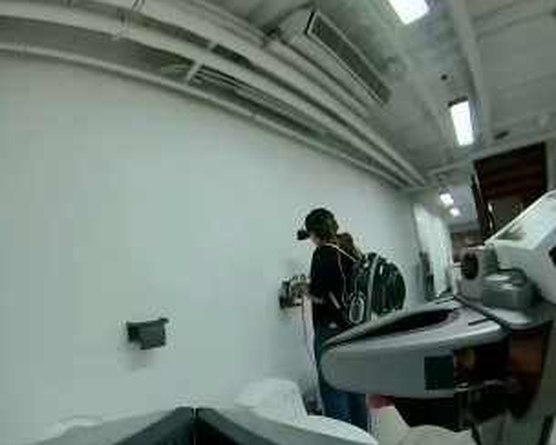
Question: What distance is the spot at (428, 284) from the camera at?
Options: 4.9 m | 3.3 m
Answer: 4.9 m

Question: In this image, which is closer: the spot at (344, 174) or the spot at (6, 173)?
Options: the spot at (6, 173) | the spot at (344, 174)
Answer: the spot at (6, 173)

Question: Is the spot at (412, 290) or the spot at (28, 341) the nearer one?
Options: the spot at (28, 341) | the spot at (412, 290)
Answer: the spot at (28, 341)

Question: The spot at (163, 65) — depth?
Options: 7.8 m | 3.6 m | 1.7 m
Answer: 1.7 m

